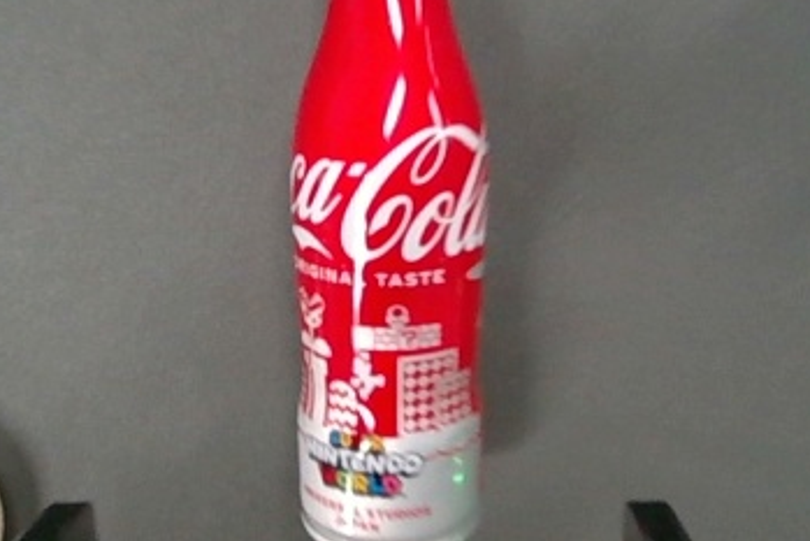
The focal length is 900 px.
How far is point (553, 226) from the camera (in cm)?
27.2
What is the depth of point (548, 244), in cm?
27.3
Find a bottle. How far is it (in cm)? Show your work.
Location: (393, 235)
Endpoints: (291, 196), (488, 196)
Span in pixels = 488 - 291 = 197 px
Actual span ≈ 4.9 cm
Distance from the camera = focal length * actual span / span in pixels = 900 * 4.9 / 197 = 22.4 cm
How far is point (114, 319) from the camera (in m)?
0.269
